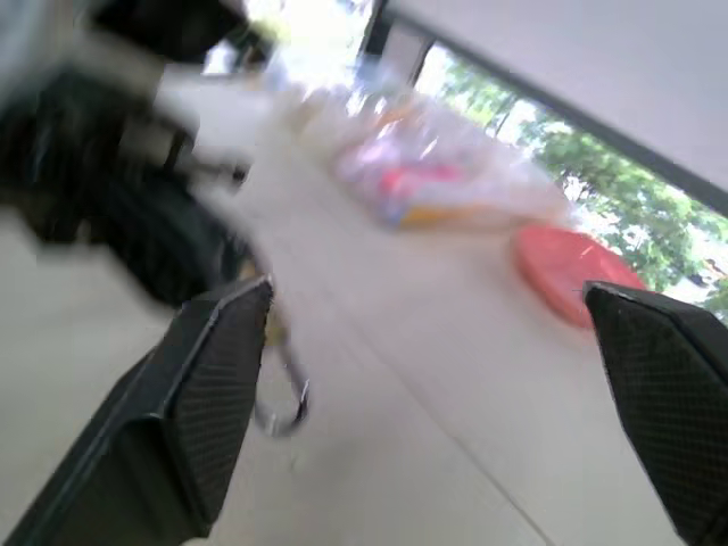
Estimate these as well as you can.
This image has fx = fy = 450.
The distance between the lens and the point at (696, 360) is 7 cm.
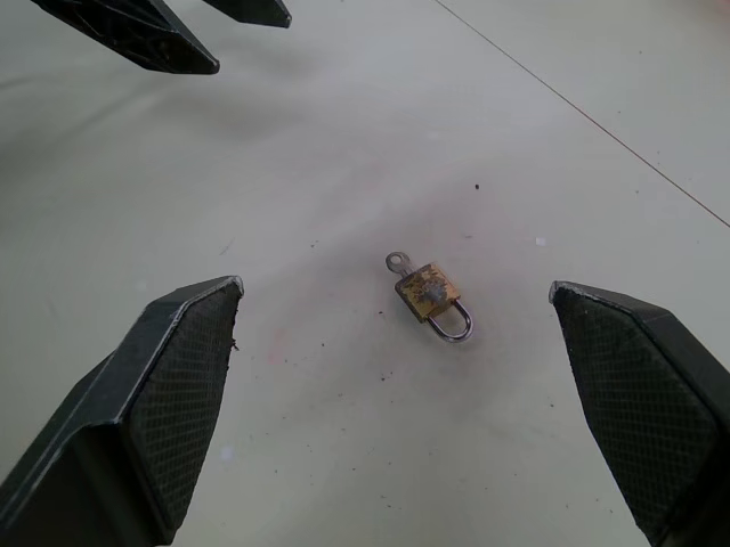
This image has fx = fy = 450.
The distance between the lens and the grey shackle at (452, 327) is 21 cm.
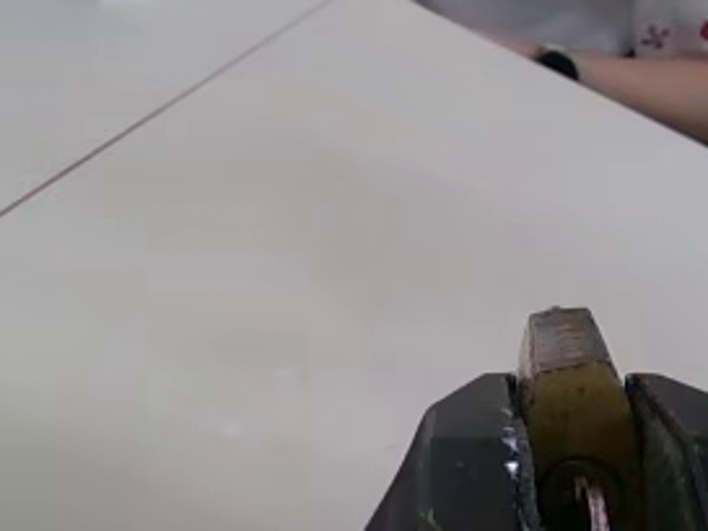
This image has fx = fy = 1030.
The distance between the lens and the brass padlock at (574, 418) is 9 cm.
